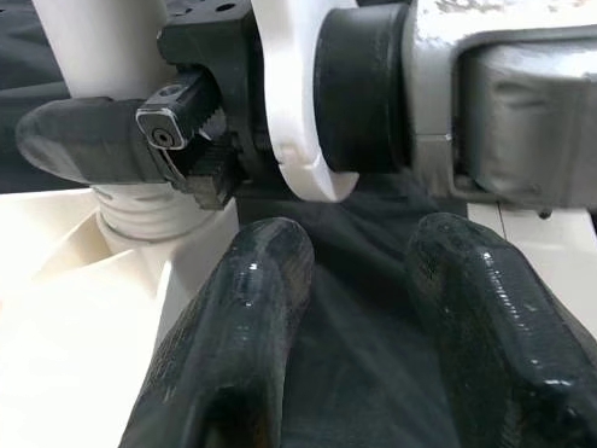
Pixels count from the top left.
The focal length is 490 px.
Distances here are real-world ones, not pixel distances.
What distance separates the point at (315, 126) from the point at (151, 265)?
The point at (315, 126) and the point at (151, 265) sit about 10.5 centimetres from each other.
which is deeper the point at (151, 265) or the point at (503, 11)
Between the point at (151, 265) and the point at (503, 11), the greater distance from the camera belongs to the point at (151, 265).
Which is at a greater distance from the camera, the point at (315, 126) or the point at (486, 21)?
When the point at (315, 126) and the point at (486, 21) are compared by camera distance, the farther is the point at (315, 126).
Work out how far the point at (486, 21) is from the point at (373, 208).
The 3D distance between the point at (486, 21) and the point at (373, 208) comes to 15.4 centimetres.
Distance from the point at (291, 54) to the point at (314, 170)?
distance from the point at (314, 170) to the point at (291, 54) is roughly 2.8 centimetres
